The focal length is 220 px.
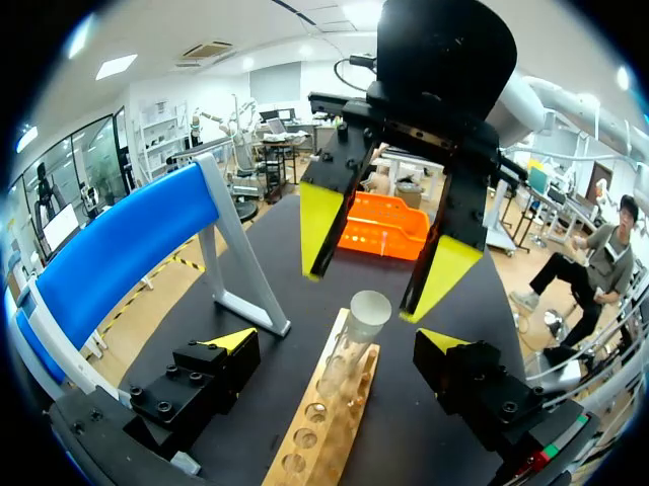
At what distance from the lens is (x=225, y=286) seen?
39.9cm

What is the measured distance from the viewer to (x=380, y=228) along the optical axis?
17.28 inches

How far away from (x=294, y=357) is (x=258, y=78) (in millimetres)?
6631

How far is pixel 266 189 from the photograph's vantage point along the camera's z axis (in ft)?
8.172

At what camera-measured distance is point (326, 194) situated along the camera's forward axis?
0.096 meters

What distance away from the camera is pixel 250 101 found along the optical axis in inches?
97.79

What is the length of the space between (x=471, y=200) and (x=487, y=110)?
56 millimetres

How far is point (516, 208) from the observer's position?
3.031m

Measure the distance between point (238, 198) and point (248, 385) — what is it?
2.661 m

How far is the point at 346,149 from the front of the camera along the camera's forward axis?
3.86 inches

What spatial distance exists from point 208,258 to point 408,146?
301 millimetres

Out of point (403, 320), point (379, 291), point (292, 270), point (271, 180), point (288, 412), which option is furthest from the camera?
point (271, 180)

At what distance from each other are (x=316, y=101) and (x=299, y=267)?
1.219 feet

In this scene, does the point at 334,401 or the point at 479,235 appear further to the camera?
the point at 334,401

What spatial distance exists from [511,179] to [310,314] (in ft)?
1.116

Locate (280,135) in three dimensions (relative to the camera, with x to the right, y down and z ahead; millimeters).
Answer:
(-591, -1289, 2036)

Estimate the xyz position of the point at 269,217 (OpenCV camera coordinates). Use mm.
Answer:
(-196, -109, 619)

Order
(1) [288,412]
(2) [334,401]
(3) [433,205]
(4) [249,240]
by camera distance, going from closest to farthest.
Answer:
(2) [334,401] < (1) [288,412] < (4) [249,240] < (3) [433,205]

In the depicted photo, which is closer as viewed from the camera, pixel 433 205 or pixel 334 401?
pixel 334 401

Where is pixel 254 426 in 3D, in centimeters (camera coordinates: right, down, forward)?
(-10.6, 22.8, 20.0)

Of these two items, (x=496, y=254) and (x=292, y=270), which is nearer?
(x=292, y=270)

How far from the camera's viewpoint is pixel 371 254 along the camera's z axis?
0.492 m

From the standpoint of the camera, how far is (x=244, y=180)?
7.830ft
